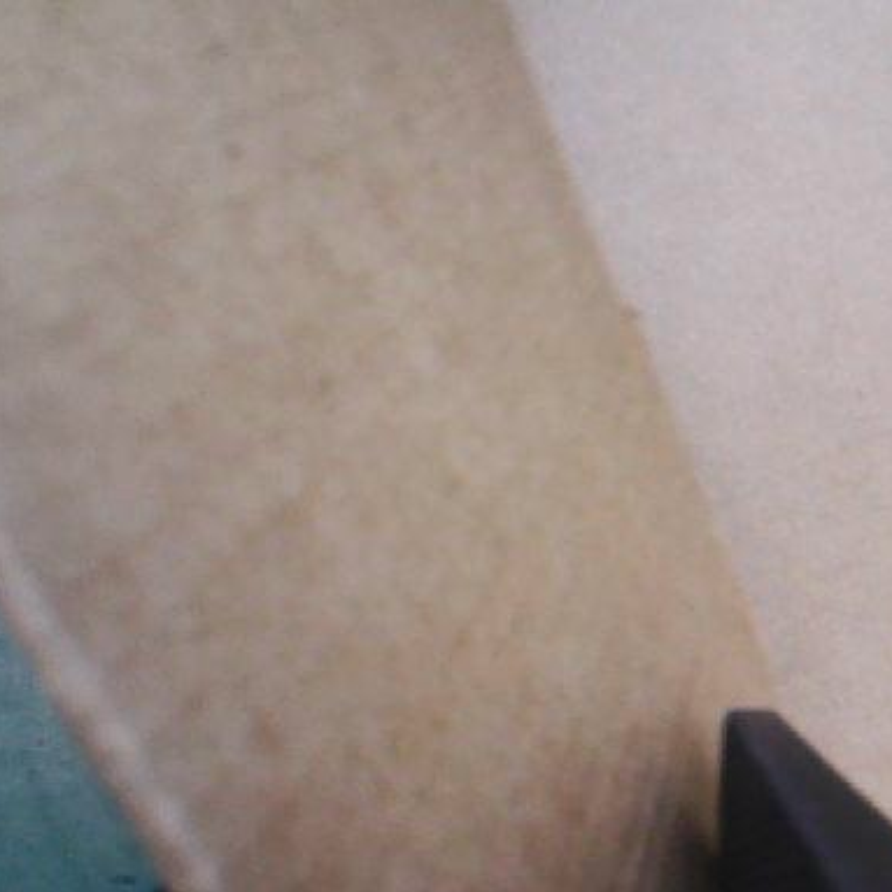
How far is the box at (385, 536) displaced sideways from the gripper fingers, in mm?
left by 13 mm
image from the wrist: is it up or down to get on the box at (385, 536)
1. up 2. down
1
